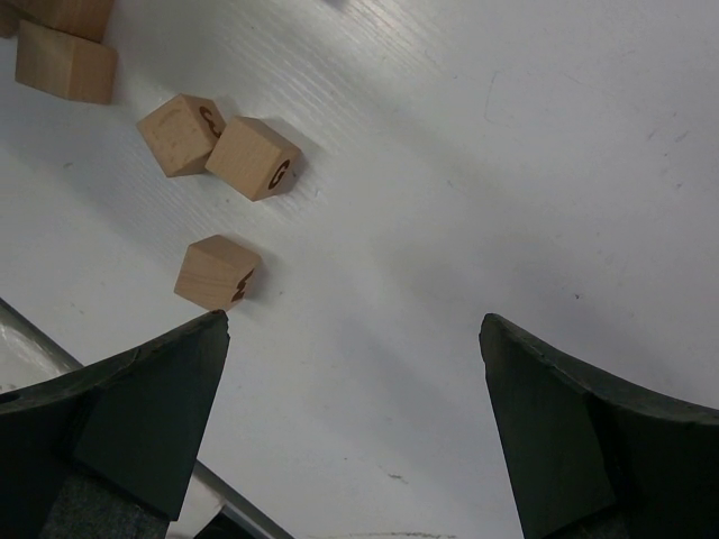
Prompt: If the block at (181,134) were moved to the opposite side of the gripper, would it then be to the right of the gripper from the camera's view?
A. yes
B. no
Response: A. yes

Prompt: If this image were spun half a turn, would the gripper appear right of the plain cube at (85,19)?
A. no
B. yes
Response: A. no

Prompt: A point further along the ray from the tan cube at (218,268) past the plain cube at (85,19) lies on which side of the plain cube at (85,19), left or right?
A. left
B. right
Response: A. left

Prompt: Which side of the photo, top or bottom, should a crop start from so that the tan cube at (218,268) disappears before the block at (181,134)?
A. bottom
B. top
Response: A. bottom

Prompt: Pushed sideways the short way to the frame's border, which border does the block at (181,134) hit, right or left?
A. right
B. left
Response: B. left

